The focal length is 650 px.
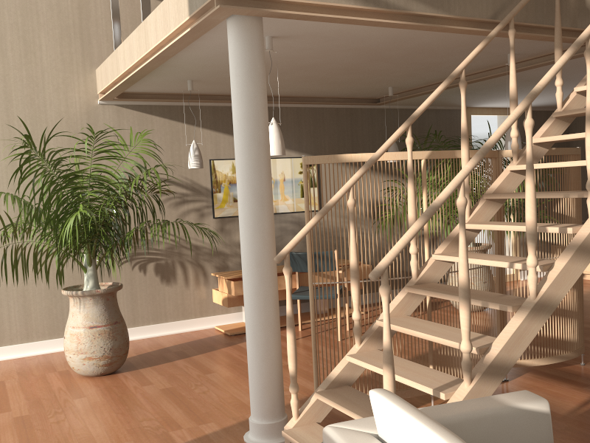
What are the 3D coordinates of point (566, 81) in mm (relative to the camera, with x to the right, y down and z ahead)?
(2786, -1437, 6658)

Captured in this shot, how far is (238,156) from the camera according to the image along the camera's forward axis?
3698mm

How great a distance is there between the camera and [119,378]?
209 inches

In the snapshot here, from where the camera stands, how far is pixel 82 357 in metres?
5.26

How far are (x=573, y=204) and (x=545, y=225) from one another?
1429 millimetres

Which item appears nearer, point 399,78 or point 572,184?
point 572,184

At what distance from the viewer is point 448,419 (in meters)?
2.38

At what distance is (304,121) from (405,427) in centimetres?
581

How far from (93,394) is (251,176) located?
2.34m

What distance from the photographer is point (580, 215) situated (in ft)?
15.7

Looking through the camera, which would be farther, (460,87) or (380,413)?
(460,87)

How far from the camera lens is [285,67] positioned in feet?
18.4

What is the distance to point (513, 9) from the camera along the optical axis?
13.7 ft

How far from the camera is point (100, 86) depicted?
637 cm

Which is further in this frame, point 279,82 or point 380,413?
point 279,82

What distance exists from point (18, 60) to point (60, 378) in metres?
2.95

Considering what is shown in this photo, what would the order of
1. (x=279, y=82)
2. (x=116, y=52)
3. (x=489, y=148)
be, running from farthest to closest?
1. (x=279, y=82)
2. (x=116, y=52)
3. (x=489, y=148)

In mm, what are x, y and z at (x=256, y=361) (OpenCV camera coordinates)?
(-221, 800, 3731)

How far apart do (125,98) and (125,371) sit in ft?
8.86

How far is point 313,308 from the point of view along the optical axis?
4.03 meters

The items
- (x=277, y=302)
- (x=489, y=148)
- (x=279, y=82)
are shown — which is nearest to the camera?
(x=489, y=148)

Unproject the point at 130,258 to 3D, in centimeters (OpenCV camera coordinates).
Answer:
(-166, 38, 670)

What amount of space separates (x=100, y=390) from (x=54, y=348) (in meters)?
1.64
